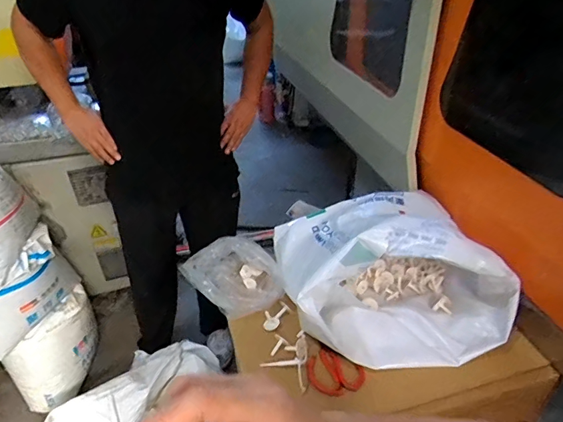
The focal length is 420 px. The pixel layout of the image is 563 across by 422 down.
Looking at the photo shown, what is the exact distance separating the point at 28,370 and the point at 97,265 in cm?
42.0

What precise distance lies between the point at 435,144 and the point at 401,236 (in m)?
0.32

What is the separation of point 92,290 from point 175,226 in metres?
0.48

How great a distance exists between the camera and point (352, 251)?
768mm

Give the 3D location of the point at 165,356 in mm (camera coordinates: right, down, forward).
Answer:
(-380, 479, 1382)

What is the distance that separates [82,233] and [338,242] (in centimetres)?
114.7

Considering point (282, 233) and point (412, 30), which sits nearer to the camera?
point (412, 30)

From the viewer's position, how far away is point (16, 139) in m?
1.32

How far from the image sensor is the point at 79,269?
1.61m

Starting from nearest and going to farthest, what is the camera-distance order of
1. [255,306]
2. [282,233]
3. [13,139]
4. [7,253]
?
[255,306] < [282,233] < [7,253] < [13,139]

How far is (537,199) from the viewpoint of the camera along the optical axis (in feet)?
2.31

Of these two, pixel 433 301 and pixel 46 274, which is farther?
pixel 46 274

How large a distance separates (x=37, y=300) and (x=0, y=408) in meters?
0.42

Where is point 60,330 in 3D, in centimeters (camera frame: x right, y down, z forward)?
(-74.5, 40.2, 141.0)

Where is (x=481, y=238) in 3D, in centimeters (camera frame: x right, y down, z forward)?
(41.3, 5.7, 87.0)

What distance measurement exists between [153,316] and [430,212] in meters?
1.07

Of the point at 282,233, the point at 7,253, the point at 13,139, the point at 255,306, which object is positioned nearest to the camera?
the point at 255,306

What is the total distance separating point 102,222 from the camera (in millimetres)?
1568

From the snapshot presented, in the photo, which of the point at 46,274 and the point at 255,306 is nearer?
the point at 255,306

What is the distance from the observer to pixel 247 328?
87.3 cm

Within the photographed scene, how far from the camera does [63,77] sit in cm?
108.9

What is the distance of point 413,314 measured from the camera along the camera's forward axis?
880 millimetres

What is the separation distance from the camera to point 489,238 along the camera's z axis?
2.760 feet
